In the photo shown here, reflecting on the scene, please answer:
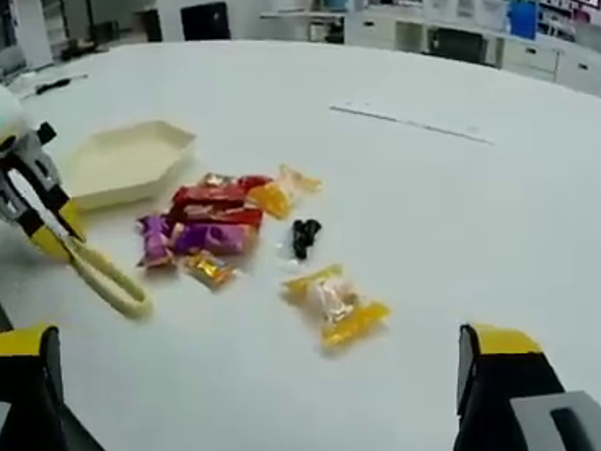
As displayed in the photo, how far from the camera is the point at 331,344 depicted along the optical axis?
237 millimetres

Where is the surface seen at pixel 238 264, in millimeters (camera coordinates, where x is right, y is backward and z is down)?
(-54, -302, 35)

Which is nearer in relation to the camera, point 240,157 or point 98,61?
point 240,157

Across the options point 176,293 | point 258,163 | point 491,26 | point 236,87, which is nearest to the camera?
point 176,293

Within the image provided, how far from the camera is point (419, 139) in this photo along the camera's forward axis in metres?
0.489

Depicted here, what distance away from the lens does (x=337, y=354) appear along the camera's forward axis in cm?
23.2

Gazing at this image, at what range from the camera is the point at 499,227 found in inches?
12.84

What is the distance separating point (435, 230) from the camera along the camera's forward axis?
32.9 cm

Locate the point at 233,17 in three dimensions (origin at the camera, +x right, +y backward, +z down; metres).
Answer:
(-0.557, -2.587, -1.826)

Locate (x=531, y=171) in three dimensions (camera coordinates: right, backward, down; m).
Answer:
(0.333, -0.408, -0.063)

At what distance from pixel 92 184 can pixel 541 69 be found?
2.494 meters

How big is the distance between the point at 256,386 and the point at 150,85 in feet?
2.769

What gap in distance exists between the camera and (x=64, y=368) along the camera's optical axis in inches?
8.05

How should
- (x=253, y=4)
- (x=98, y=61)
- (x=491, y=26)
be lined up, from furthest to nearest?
(x=253, y=4) > (x=491, y=26) > (x=98, y=61)

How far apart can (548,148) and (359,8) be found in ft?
7.214

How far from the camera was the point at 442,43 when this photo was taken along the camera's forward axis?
9.342 ft

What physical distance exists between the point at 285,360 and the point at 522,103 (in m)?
0.754

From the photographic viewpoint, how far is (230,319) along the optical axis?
256 millimetres

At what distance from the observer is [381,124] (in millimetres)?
535

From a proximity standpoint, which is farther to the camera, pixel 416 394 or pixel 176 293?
pixel 176 293

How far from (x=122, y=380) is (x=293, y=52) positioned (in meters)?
1.046

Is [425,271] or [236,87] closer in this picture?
[425,271]

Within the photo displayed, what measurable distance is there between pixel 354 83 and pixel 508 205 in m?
0.483
